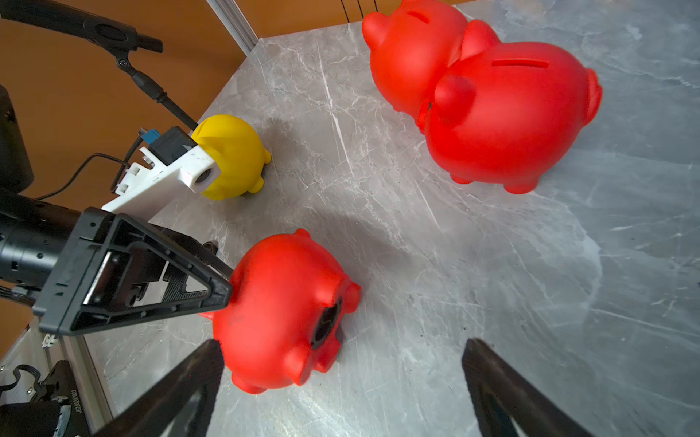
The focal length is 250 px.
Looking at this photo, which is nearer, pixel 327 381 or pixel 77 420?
pixel 327 381

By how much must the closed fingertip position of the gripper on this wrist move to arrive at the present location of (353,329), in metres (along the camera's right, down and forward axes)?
(0.010, 0.053, 0.140)

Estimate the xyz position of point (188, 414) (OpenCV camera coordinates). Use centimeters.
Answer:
(-5.1, 6.2, 8.1)

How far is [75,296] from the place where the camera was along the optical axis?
133mm

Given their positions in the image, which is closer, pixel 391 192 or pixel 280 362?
pixel 280 362

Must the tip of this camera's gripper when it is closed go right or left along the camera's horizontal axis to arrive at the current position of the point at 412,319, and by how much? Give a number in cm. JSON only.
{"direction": "right", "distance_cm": 6.2}

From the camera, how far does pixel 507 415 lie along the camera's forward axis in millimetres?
75

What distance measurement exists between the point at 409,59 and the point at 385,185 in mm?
123

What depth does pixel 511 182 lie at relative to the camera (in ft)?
0.676

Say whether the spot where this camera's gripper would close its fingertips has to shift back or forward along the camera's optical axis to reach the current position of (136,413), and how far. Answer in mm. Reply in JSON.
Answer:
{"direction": "back", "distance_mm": 33}

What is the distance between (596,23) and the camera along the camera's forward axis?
272 millimetres

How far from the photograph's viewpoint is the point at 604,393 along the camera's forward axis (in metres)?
0.155

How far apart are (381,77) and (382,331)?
253 millimetres

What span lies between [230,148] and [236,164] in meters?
0.020

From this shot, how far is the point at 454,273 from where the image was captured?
0.723ft

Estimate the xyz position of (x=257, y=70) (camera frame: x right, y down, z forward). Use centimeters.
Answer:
(-20.2, -32.0, 58.7)

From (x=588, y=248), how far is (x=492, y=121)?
0.397 feet

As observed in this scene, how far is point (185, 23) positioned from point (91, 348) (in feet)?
2.121

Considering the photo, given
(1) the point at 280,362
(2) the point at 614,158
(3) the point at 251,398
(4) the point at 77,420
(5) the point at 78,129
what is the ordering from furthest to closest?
(5) the point at 78,129, (4) the point at 77,420, (3) the point at 251,398, (2) the point at 614,158, (1) the point at 280,362

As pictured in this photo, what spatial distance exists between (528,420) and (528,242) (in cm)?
18.3

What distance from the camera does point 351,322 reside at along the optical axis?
23.9 centimetres

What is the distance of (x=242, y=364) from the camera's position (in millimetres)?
165

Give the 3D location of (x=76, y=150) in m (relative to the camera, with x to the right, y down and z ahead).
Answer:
(-0.527, -0.116, 0.485)

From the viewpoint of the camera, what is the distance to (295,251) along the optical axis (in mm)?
185

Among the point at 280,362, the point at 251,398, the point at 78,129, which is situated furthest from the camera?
the point at 78,129

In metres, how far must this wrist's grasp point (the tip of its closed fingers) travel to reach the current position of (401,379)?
0.140

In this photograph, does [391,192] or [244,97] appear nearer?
[391,192]
